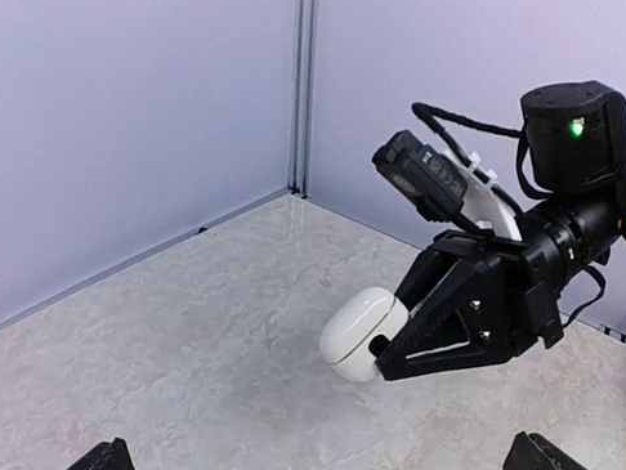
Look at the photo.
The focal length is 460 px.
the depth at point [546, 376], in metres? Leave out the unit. 0.486
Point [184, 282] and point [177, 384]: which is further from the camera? point [184, 282]
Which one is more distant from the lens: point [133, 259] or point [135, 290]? point [133, 259]
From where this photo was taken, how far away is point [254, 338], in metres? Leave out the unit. 0.533
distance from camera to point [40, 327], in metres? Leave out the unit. 0.513
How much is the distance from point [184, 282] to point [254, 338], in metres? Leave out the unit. 0.150
